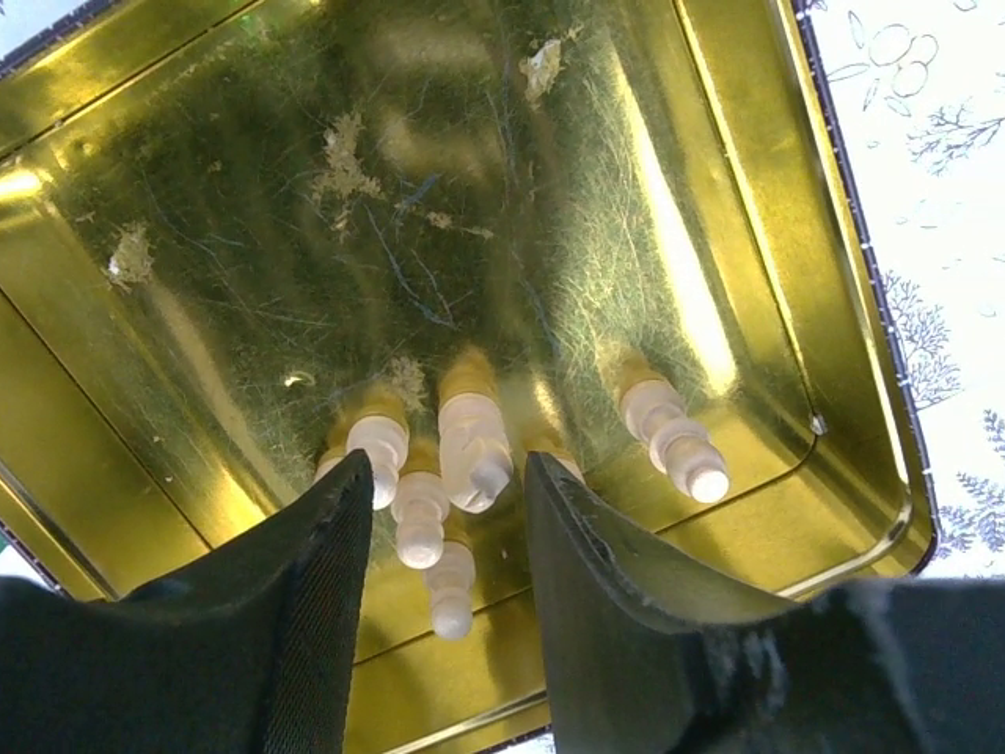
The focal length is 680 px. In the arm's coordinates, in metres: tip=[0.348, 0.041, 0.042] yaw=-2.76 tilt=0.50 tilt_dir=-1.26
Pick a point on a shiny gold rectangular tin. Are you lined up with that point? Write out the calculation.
Shiny gold rectangular tin: at (274, 197)
Going straight down, the gripper lands at: (448, 435)
Gap right in the image: about -0.040 m
Gap up in the image: about 0.055 m
Image right, in the arm's axes = (cos(yaw), sin(yaw)) = (cos(-2.76), sin(-2.76)) = (-0.928, -0.372)
Image up, in the arm's axes = (-sin(yaw), cos(yaw)) = (0.372, -0.928)
Move = gap right * image right + gap up * image up = -0.040 * (-0.928, -0.372) + 0.055 * (0.372, -0.928) = (0.058, -0.036) m
Goal = tip + move = (0.348, 0.041) + (0.058, -0.036) = (0.406, 0.005) m
Length of the move = sqrt(0.058^2 + (-0.036)^2) = 0.068 m
Lined up (within 0.02 m)? 0.068 >= 0.02, so no
